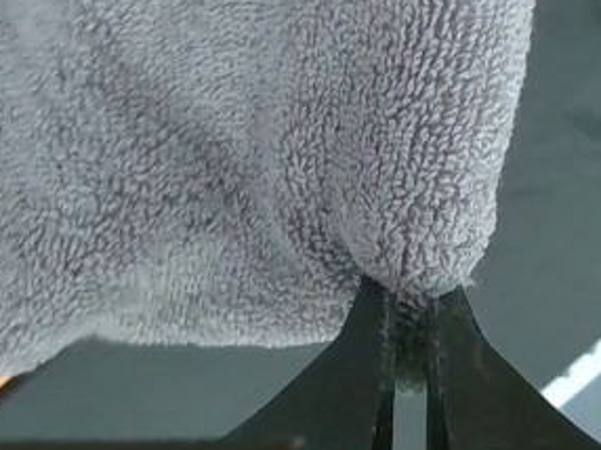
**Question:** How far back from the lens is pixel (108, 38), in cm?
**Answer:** Roughly 14.4cm.

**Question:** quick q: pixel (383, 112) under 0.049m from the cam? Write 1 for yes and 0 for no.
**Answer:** 0

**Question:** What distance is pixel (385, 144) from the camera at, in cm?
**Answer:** Close to 12.0cm.

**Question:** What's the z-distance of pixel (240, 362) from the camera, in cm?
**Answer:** Maybe 21.1cm.

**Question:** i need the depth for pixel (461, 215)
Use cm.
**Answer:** Depth: 12.0cm.

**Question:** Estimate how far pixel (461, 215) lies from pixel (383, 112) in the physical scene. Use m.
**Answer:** Around 0.019m.

